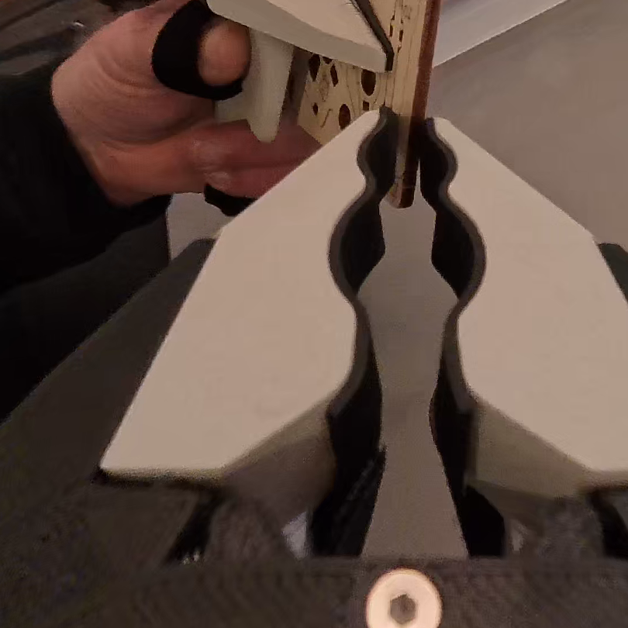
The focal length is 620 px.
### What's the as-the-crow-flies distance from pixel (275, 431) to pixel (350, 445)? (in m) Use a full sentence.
The segment joining pixel (275, 431) and pixel (350, 445) has a length of 0.012 m.

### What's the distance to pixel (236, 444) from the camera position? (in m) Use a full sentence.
From the lens, pixel (236, 444) is about 0.072 m away.

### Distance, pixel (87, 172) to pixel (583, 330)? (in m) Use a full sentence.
Pixel (87, 172) and pixel (583, 330) sit about 0.265 m from each other.

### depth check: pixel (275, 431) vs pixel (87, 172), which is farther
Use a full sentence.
Between pixel (275, 431) and pixel (87, 172), the one lying at greater depth is pixel (87, 172).

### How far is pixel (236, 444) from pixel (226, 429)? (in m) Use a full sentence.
The Euclidean distance from pixel (236, 444) to pixel (226, 429) measures 0.002 m.

